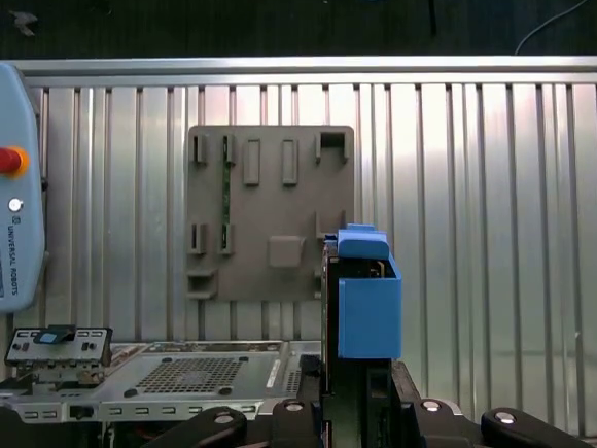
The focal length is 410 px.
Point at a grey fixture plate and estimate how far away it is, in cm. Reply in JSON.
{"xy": [270, 214], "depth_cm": 50.4}
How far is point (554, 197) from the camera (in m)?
0.52
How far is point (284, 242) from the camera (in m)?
0.37
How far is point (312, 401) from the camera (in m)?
0.11
